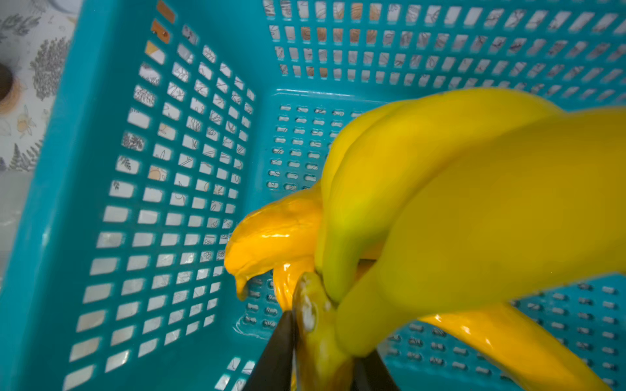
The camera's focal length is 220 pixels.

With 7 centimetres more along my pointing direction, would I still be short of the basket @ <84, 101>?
Nope.
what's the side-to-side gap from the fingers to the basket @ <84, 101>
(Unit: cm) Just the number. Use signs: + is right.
-9.3
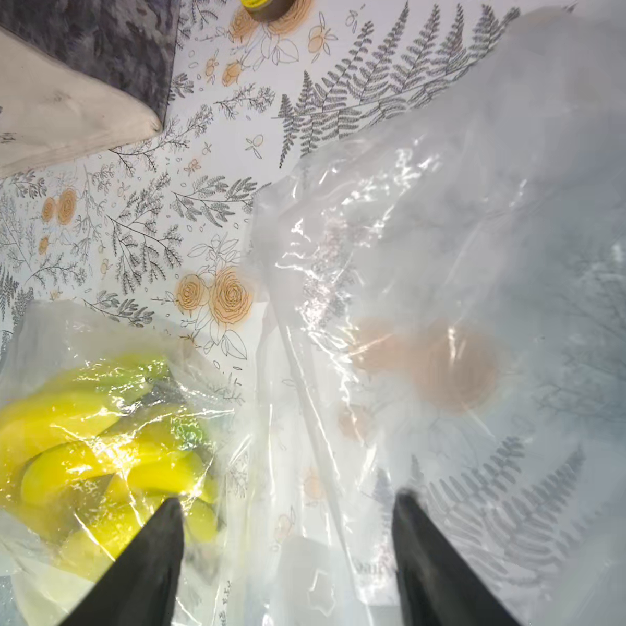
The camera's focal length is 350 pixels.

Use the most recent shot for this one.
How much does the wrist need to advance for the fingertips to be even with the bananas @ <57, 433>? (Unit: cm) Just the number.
9.0
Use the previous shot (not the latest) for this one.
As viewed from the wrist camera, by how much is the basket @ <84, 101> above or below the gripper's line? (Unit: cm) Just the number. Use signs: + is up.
+8.1
